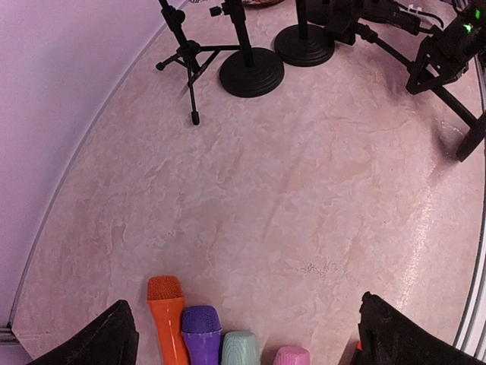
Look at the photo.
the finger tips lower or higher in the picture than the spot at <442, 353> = higher
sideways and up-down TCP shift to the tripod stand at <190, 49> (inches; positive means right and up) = [-3, +4]
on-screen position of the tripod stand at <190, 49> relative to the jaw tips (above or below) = above
